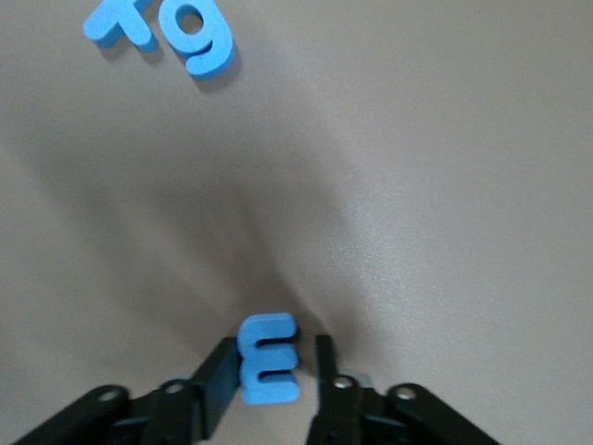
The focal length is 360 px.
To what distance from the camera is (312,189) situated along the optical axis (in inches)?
6.00

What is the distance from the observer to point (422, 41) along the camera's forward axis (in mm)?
150

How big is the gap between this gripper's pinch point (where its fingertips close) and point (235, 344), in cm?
2.2

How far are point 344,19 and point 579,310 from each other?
16.5cm

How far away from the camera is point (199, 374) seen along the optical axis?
0.126m

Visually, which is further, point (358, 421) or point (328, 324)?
point (328, 324)

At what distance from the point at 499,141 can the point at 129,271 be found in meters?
0.169

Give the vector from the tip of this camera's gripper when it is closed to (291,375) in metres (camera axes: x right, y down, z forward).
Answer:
(0.008, 0.005, -0.010)

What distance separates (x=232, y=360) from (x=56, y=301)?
0.258ft

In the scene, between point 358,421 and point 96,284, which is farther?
point 96,284

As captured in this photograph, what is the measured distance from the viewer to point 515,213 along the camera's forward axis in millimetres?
157

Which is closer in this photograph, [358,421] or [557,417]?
[358,421]

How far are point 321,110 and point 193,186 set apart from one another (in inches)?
2.45

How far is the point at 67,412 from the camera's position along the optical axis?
0.339ft

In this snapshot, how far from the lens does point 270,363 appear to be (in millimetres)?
149

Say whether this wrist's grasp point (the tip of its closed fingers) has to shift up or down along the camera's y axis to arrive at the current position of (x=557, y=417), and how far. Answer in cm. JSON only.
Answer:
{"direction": "down", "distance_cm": 2.9}

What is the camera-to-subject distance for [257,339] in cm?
14.8

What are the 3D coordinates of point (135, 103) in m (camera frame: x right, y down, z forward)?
(-0.067, -0.050, 0.147)

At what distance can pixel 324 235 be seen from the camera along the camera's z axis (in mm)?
154

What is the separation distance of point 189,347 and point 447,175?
0.438 feet

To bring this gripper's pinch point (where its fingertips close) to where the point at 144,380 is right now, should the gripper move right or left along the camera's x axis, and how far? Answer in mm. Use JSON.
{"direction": "left", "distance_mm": 56}

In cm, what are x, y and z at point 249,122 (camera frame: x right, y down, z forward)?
(-2.0, -4.2, 14.9)

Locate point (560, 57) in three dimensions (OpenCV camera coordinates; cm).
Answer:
(11.3, -7.2, 15.3)

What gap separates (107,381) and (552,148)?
21.9cm

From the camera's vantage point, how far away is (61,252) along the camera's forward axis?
0.489 feet
